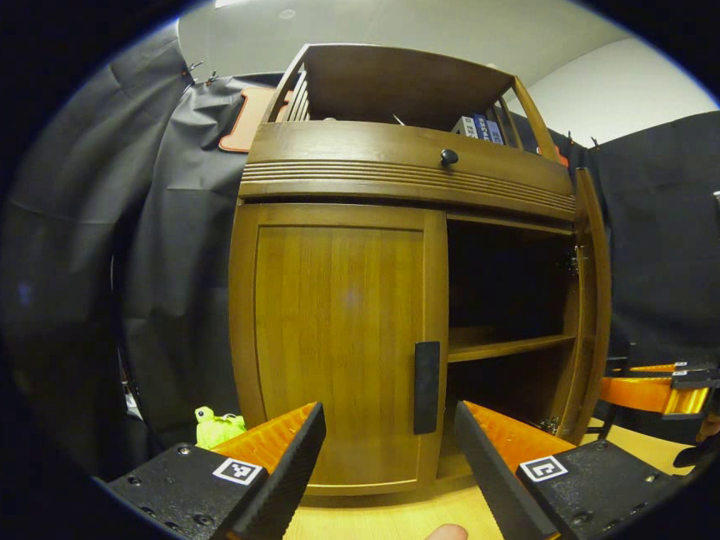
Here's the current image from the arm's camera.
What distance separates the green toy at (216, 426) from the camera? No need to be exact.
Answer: 37 centimetres
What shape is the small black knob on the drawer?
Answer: Round
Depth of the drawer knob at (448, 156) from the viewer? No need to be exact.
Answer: 33 centimetres
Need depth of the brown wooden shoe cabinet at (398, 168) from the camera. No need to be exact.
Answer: 34 centimetres
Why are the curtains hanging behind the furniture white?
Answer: The curtains behind the furniture are black, not white.
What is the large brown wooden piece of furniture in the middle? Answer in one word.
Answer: Cabinet
